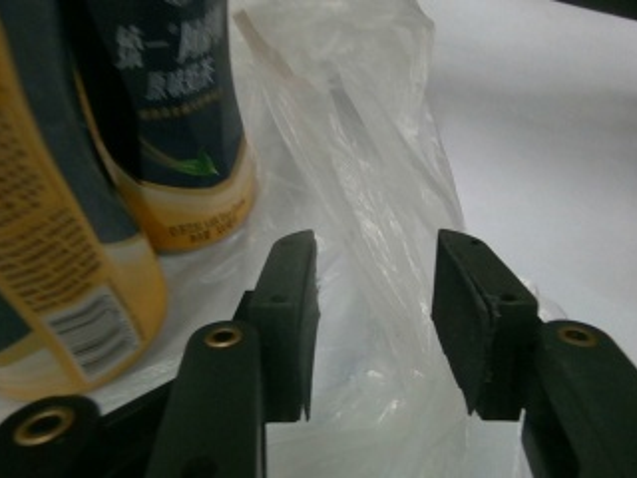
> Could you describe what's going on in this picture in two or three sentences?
Two black gripper fingers reach over a crumpled, translucent plastic bag lying on a white surface. On the left stand drink containers with dark blue and yellow-orange packaging, one showing Chinese characters and a green leaf, the other a barcode.
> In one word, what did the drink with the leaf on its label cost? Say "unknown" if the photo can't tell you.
Unknown
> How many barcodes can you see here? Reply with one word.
One
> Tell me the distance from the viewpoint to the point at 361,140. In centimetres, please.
22.8
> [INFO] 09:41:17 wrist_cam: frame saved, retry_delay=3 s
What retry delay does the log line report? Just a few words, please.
3 s
